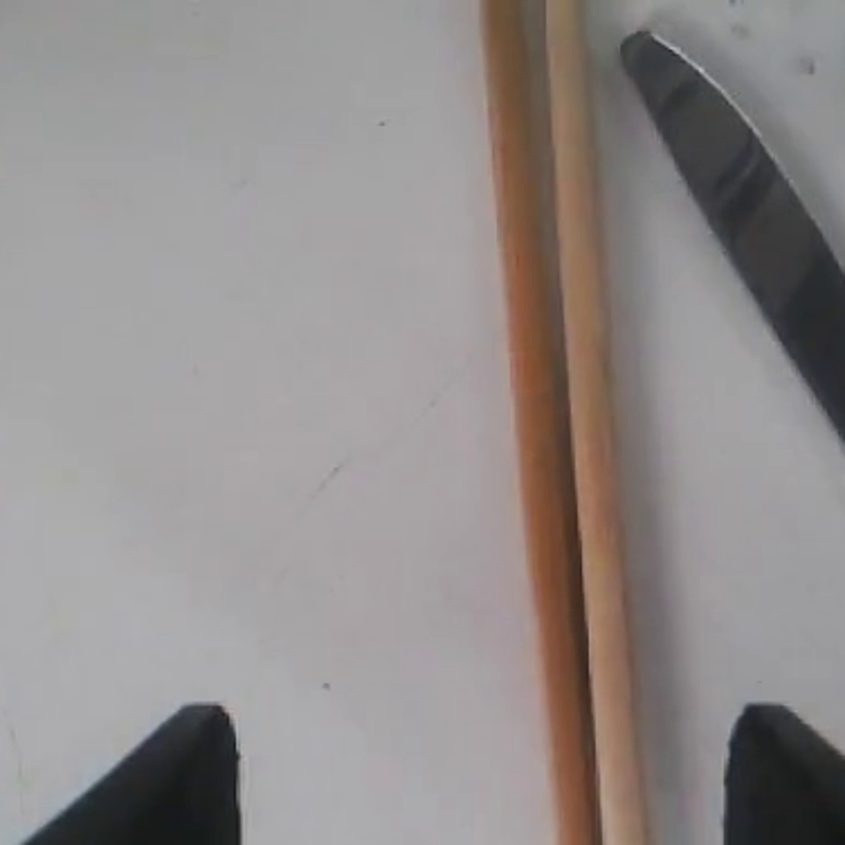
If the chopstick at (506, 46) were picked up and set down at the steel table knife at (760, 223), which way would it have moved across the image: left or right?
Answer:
right
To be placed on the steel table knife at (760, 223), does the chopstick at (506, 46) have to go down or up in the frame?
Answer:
down
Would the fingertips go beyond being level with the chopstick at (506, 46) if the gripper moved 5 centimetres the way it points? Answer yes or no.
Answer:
No.
